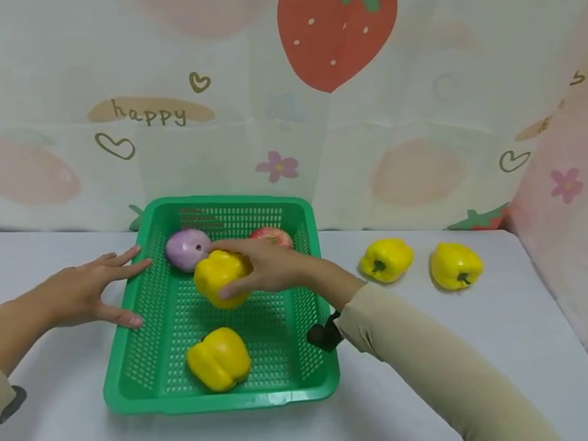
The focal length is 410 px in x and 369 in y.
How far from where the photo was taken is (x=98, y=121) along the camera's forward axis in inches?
21.47

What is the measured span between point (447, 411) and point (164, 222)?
0.500 metres

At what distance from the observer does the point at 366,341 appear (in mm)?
409

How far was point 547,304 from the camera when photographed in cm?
71.0

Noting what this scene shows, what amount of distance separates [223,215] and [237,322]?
19.6cm

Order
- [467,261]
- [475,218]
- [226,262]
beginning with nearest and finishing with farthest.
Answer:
[226,262] → [467,261] → [475,218]

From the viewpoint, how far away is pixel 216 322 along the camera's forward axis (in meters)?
0.665

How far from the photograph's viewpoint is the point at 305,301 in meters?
0.663

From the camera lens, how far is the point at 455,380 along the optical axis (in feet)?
1.104

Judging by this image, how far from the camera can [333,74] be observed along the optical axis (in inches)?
19.54

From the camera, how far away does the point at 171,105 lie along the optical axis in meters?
0.525

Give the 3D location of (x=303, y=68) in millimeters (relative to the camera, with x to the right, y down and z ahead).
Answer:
(12, -210, 500)

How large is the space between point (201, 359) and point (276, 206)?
292mm

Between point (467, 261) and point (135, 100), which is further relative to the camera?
point (467, 261)

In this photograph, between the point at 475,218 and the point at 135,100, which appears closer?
the point at 135,100

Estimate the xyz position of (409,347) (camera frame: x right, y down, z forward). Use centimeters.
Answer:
(10.1, 12.4, 36.4)

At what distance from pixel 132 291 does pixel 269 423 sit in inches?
10.45

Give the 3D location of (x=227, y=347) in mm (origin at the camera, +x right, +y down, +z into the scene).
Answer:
(-86, 184, 548)

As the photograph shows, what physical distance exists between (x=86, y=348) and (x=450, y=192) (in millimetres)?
629

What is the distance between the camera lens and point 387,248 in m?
0.698

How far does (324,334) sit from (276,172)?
12.29 inches

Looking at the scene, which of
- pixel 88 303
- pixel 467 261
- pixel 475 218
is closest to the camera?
pixel 88 303

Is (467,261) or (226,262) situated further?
(467,261)
